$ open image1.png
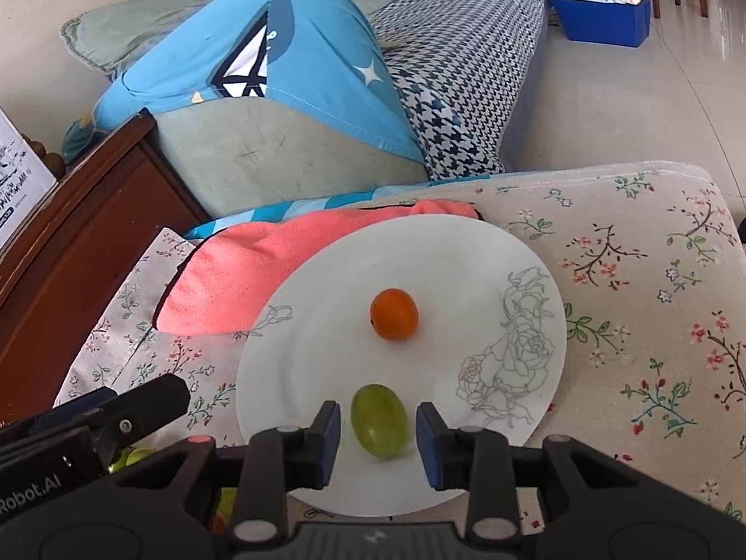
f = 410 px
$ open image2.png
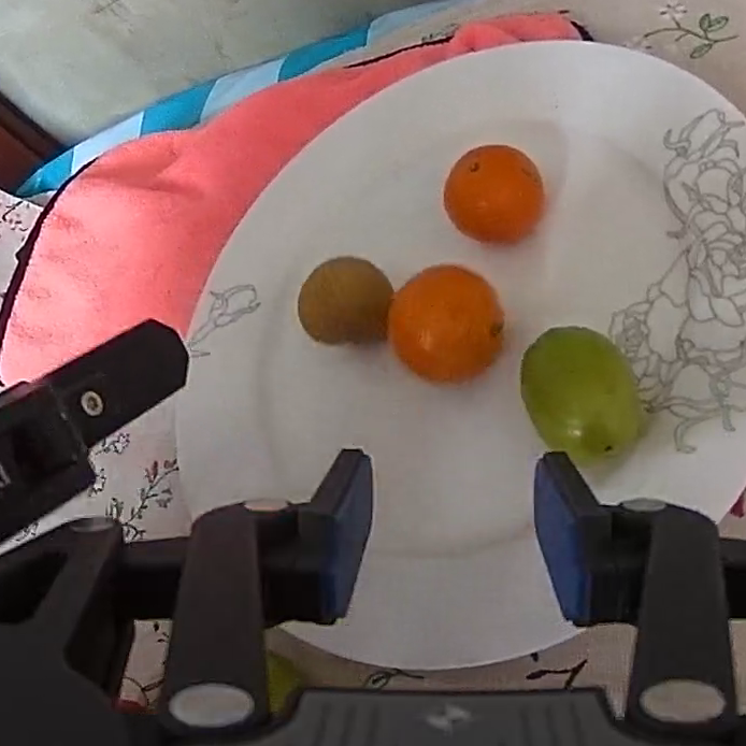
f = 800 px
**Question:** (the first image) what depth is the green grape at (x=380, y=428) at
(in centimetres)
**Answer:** 19.4

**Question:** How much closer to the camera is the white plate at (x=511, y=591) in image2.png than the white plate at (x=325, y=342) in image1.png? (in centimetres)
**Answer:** 8.0

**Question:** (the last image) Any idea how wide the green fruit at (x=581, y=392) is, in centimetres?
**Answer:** 2.8

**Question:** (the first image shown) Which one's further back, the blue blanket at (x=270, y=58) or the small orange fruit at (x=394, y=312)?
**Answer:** blue blanket

